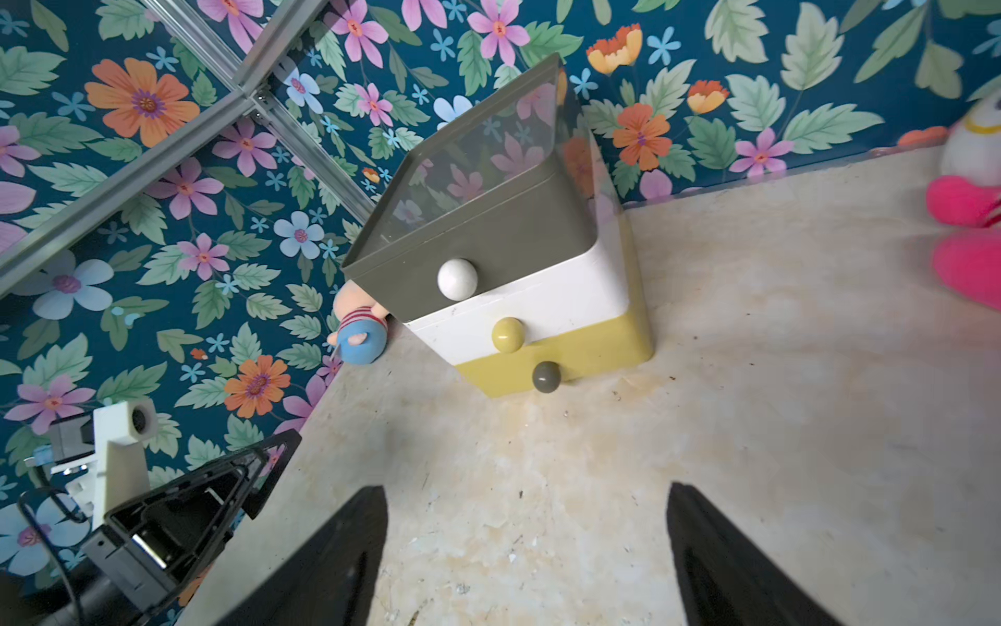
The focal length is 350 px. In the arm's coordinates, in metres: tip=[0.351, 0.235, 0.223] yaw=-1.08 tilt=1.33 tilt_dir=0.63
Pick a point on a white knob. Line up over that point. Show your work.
White knob: pixel (458, 277)
Where the gripper would land: (694, 625)
Error right in the image ≈ -0.065 m
Error up in the image ≈ 0.161 m
Image right, in the arm's axes = (cos(yaw), sin(yaw)) = (cos(-1.08), sin(-1.08)) = (0.471, -0.882)
Image up, in the arm's axes = (-sin(yaw), cos(yaw)) = (0.882, 0.471)
Move = error right × image right + error up × image up = -0.065 × (0.471, -0.882) + 0.161 × (0.882, 0.471) = (0.111, 0.133) m
Goal = tip + move = (0.351, 0.235) + (0.111, 0.133) = (0.462, 0.368) m
Distance to move = √(0.111² + 0.133²) = 0.173 m
Already lined up (within 0.02 m)? 0.173 ≥ 0.02, so no
